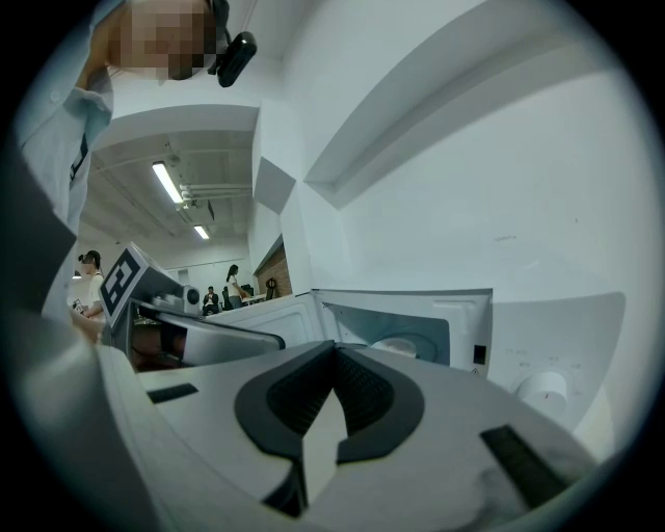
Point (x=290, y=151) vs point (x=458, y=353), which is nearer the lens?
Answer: point (x=458, y=353)
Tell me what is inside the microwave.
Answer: A whitish, rounded object is inside the microwave.
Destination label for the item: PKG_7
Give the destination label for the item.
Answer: The destination label for the item is PKG_7.
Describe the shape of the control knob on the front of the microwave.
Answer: The control knob is round.
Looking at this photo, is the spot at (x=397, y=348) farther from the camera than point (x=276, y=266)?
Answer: no
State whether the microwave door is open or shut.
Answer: Open
